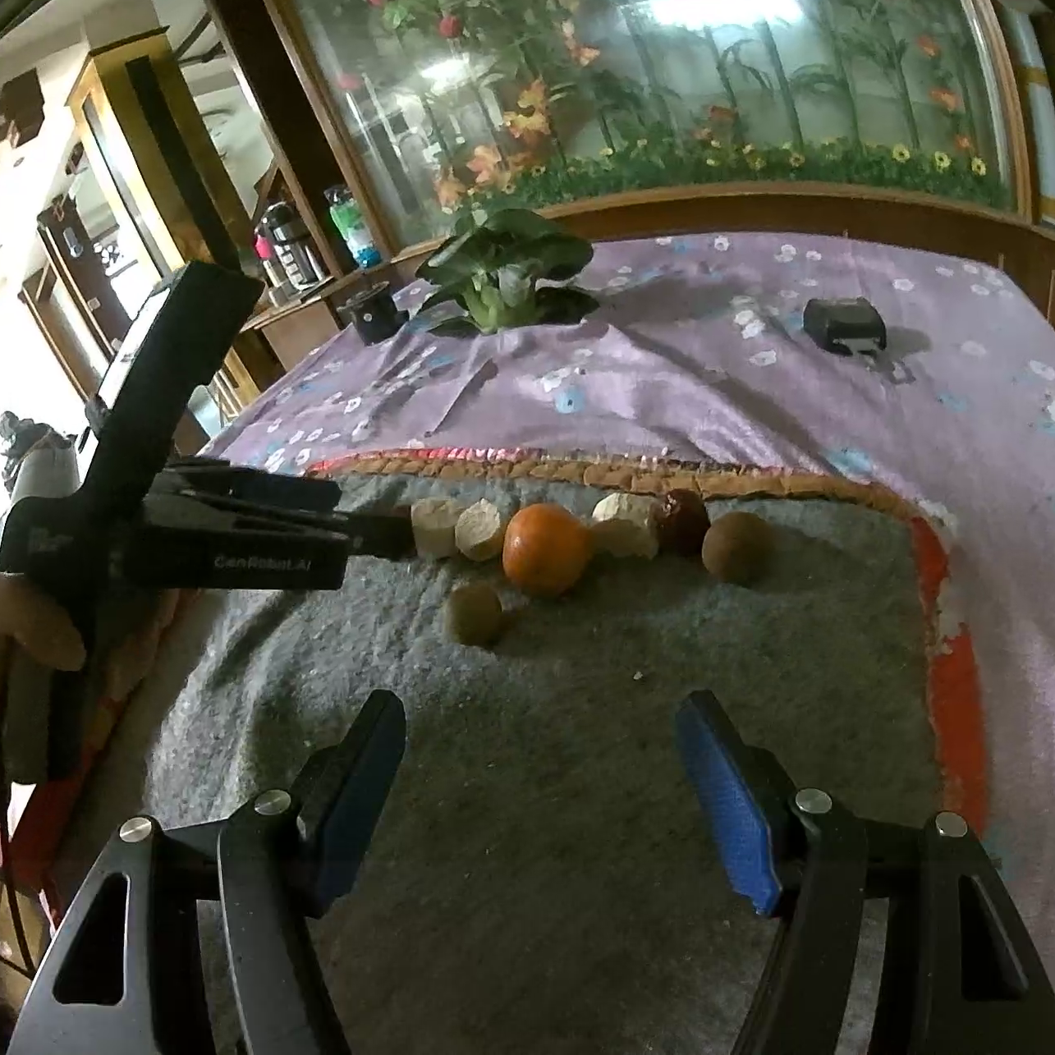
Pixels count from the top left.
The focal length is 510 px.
**Question:** If the brown round fruit @ (736, 547) were shoved straight toward the leafy plant, which way would it slide in the camera's view, left or right?
**Answer:** left

**Question:** Which way, left or right, is the correct direction to pan the camera to centre the black box @ (846, 325)?
**Answer:** right

**Question:** Is there more horizontal room between the purple floral cloth @ (777, 399) and the left edge of the photo than between it and the right edge?
**Answer:** yes

**Question:** Suppose the robot picks up the leafy plant, then the brown round fruit @ (736, 547). Which way does its hand move between the picks, right or left?
**Answer:** right

**Question:** Someone told to hand over the right one of the small olive-brown fruit @ (477, 614) and the dark red date, as seen in this photo, gives the small olive-brown fruit @ (477, 614). Was that wrong?
**Answer:** yes

**Question:** If the image is revealed gradually from the bottom up, which of the brown round fruit @ (736, 547) or the leafy plant appears first?
**Answer:** the brown round fruit

